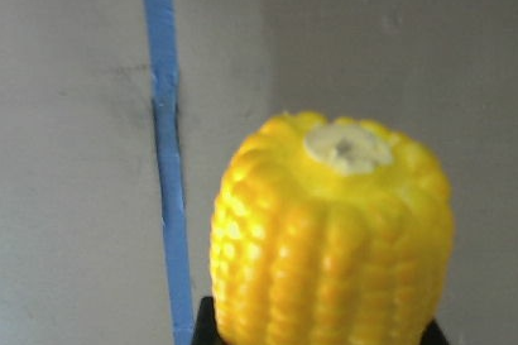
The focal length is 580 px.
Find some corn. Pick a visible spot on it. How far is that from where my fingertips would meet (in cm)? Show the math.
Where the fingertips would meet: pixel (308, 328), depth ≈ 16.0 cm
Corn: pixel (334, 226), depth ≈ 10.8 cm
Forward = object depth - fingertip depth = 10.8 - 16.0 = -5.2 cm
Right of the fingertips ≈ 0.1 cm
Down from the fingertips ≈ -3.8 cm
Total distance = √(forward² + right² + down²) = √((-5.2)² + 0.1² + (-3.8)²) = 6.4 cm
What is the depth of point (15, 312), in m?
0.251
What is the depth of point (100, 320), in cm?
25.4
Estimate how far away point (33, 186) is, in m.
0.219
